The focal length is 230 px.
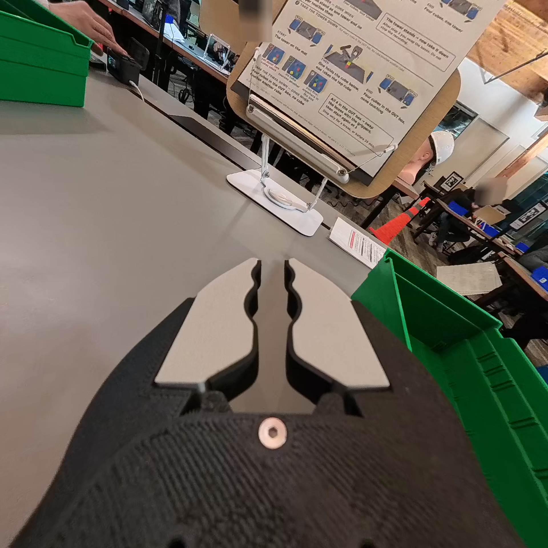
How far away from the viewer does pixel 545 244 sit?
7.135ft

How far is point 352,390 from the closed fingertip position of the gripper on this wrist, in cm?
9.4

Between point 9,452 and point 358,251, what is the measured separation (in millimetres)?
581

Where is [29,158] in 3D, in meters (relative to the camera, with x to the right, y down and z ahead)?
(-0.291, -0.137, 0.274)

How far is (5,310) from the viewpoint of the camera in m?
0.166

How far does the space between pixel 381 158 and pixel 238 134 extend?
11.725ft

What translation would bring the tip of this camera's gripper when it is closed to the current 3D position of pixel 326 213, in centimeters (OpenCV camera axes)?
(14.8, -16.3, 50.0)

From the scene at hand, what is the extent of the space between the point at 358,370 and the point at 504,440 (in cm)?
33.6

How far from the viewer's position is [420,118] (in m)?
0.363

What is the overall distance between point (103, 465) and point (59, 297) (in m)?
0.200

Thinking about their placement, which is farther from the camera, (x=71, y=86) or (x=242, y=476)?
(x=71, y=86)

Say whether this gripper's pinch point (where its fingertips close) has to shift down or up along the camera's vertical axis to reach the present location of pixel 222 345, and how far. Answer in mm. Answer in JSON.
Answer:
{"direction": "down", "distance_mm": 30}

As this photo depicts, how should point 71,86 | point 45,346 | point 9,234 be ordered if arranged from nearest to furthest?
1. point 45,346
2. point 9,234
3. point 71,86

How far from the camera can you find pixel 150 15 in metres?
1.608

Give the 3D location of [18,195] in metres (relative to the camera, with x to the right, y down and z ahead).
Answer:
(-0.261, -0.081, 0.235)

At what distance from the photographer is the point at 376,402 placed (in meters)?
0.061

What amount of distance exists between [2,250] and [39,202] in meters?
0.076

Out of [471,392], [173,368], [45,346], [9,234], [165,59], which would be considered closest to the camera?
[173,368]

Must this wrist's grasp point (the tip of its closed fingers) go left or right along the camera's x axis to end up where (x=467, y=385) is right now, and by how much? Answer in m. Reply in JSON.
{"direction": "right", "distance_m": 0.277}

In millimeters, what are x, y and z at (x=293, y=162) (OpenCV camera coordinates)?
(189, -1091, 2257)

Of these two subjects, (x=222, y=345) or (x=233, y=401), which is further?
(x=233, y=401)

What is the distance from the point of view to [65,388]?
15.3 centimetres

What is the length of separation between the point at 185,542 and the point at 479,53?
26.104 feet

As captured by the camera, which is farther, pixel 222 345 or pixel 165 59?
pixel 165 59

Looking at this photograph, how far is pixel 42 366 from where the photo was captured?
6.11 inches

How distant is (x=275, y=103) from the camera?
0.385 m

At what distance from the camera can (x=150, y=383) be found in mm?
64
